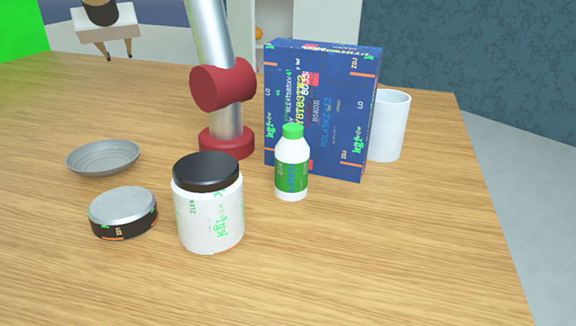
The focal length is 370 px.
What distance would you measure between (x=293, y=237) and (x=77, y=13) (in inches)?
24.11

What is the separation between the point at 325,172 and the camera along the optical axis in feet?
2.05

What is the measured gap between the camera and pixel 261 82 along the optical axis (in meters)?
1.06

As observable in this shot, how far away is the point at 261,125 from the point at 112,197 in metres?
0.37

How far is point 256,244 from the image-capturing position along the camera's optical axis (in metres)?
0.48

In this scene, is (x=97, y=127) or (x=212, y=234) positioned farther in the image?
(x=97, y=127)

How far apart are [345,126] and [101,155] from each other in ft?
1.40

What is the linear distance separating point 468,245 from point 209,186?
1.126ft

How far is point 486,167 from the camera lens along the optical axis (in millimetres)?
2097

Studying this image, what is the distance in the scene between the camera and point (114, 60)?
3.989 ft

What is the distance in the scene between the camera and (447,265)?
0.46 metres

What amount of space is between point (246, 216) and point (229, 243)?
0.07 m

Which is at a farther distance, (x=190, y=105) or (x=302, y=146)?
(x=190, y=105)

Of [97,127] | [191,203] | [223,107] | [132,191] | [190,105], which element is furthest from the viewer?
[190,105]

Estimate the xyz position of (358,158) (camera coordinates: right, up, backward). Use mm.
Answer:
(112, 7, -592)

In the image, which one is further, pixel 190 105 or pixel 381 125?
pixel 190 105

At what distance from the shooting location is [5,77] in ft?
3.40

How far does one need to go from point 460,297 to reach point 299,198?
250mm

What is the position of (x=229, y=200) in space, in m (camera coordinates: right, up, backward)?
(-0.067, -0.043, -0.431)

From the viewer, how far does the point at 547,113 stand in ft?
7.91

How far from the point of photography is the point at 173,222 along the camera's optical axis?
51.6cm

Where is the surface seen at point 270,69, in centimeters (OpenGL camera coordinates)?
(-2.6, 14.3, -57.0)

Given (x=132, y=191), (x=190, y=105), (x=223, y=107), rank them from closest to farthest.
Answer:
(x=132, y=191) < (x=223, y=107) < (x=190, y=105)
